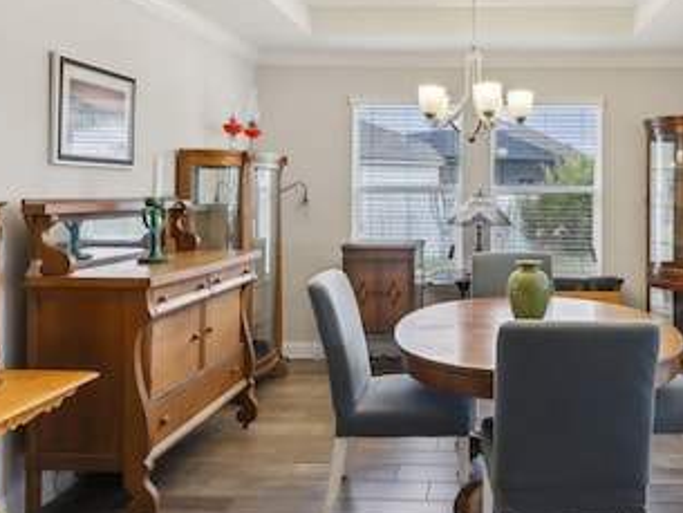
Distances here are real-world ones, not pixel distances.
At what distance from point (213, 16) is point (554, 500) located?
3529 millimetres

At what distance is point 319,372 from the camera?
519 cm

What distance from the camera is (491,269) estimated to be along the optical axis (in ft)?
12.8

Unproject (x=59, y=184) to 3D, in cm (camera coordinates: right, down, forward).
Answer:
(-122, -34, 334)

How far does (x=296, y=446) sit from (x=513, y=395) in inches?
77.4

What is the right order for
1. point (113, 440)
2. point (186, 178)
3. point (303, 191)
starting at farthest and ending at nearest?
point (303, 191) > point (186, 178) > point (113, 440)

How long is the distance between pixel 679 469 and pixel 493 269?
141 centimetres

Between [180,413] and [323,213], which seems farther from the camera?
[323,213]

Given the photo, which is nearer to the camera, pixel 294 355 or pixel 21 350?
pixel 21 350

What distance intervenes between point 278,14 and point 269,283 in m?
1.83

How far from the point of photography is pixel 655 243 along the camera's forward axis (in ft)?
16.2

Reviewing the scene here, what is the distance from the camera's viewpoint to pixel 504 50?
16.3ft

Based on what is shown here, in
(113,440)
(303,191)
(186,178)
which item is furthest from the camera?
(303,191)

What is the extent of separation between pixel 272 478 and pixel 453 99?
3186 mm

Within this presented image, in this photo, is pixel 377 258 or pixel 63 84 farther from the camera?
pixel 377 258

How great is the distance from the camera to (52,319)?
10.0ft

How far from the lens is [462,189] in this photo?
5.38 meters

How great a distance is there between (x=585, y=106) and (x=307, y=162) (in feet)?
7.45

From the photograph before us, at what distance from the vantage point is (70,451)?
123 inches

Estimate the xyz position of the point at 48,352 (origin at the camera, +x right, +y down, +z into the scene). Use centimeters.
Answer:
(-113, 36, 308)

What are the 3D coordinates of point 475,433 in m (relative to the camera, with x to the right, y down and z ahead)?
(0.59, 0.76, 3.00)

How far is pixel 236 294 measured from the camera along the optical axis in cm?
399

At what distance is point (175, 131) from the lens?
4326 mm
